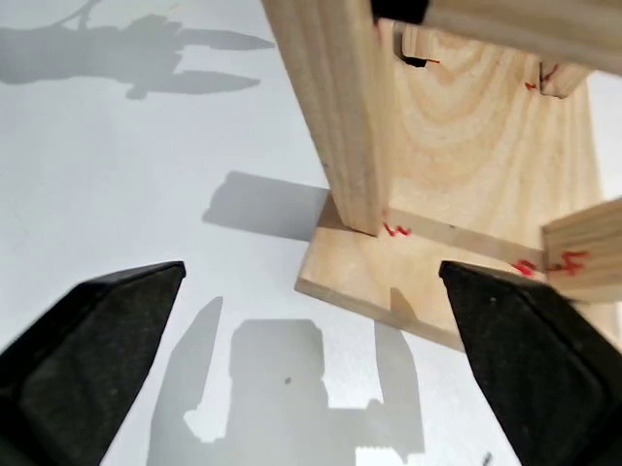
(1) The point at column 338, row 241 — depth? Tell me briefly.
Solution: I'd say 14.7 centimeters.
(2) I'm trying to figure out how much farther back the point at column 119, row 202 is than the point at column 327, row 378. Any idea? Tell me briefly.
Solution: 4.5 centimeters farther.
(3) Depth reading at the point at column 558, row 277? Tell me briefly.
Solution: That's 13.4 centimeters.
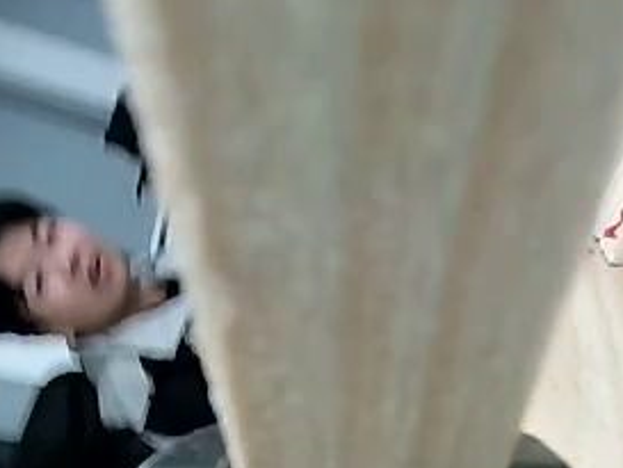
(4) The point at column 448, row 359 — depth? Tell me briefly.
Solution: I'd say 5.3 centimeters.
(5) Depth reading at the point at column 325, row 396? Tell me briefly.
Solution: That's 5.4 centimeters.
